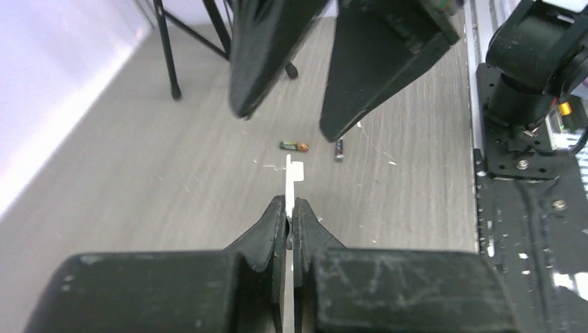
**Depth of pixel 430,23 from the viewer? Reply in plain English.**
Pixel 430,23 is at a depth of 13.6 centimetres.

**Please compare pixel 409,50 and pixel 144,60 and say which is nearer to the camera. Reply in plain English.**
Of pixel 409,50 and pixel 144,60, the lower depth value goes to pixel 409,50.

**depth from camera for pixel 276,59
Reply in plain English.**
The estimated depth of pixel 276,59 from the camera is 11.4 centimetres.

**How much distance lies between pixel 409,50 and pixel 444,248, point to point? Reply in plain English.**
Going straight from pixel 409,50 to pixel 444,248 covers 25.7 centimetres.

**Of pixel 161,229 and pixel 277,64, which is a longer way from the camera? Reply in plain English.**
Comparing pixel 161,229 with pixel 277,64, the object at greater depth is pixel 161,229.

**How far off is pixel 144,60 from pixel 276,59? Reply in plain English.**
Between pixel 276,59 and pixel 144,60, the distance is 68.6 centimetres.

